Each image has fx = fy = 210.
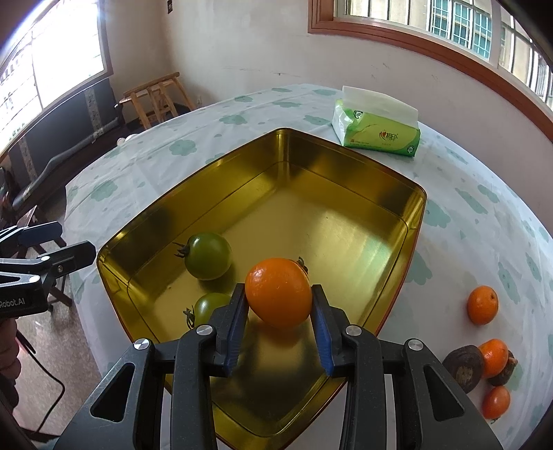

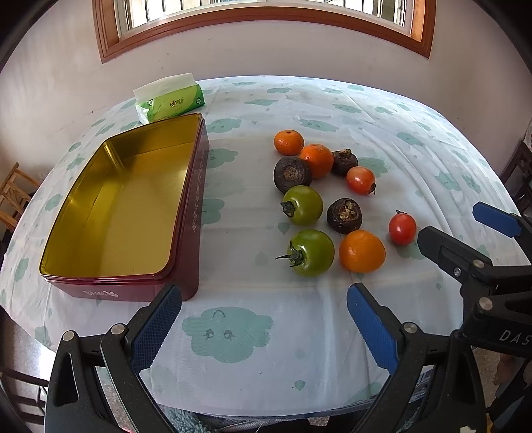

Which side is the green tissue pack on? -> left
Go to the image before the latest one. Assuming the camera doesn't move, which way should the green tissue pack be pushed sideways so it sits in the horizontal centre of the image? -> left
